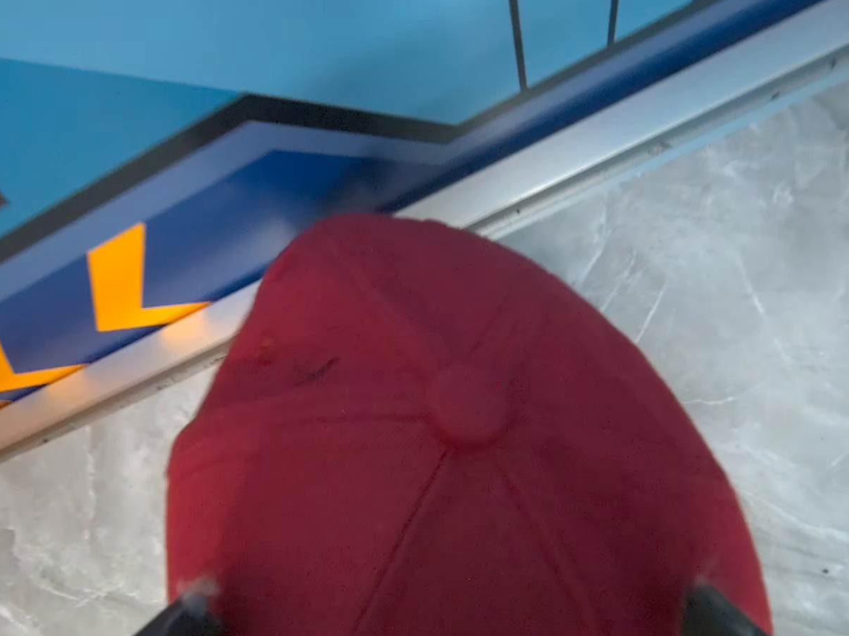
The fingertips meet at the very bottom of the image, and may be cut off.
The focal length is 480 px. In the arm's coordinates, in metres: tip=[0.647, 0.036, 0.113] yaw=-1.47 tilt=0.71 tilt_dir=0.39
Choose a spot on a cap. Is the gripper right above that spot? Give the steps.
Cap: at (456, 510)
Going straight down, the gripper lands at: (451, 615)
Gap right in the picture ≈ 0.003 m
Gap up in the picture ≈ 0.019 m
Picture right, in the arm's axes = (cos(yaw), sin(yaw)) = (cos(-1.47), sin(-1.47)) = (0.101, -0.995)
Picture up, in the arm's axes = (-sin(yaw), cos(yaw)) = (0.995, 0.101)
Move = gap right × picture right + gap up × picture up = 0.003 × (0.101, -0.995) + 0.019 × (0.995, 0.101) = (0.019, -0.001) m
Target = tip + move = (0.647, 0.036) + (0.019, -0.001) = (0.666, 0.035) m
Length of the move = √(0.019² + (-0.001)²) = 0.019 m
Lined up (within 0.02 m)? 0.019 < 0.02, so yes
